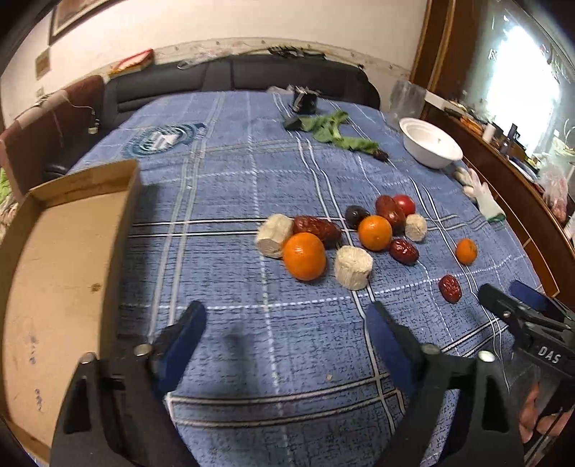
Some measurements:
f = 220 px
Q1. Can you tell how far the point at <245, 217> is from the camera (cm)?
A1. 20.8

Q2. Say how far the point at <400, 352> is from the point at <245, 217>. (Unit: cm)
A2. 17.5

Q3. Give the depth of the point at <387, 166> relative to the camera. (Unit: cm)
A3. 29.2

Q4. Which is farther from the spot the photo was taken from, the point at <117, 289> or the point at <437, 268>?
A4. point at <437, 268>

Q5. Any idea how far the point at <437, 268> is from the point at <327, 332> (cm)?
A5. 14.0

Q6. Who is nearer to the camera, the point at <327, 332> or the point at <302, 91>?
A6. point at <327, 332>

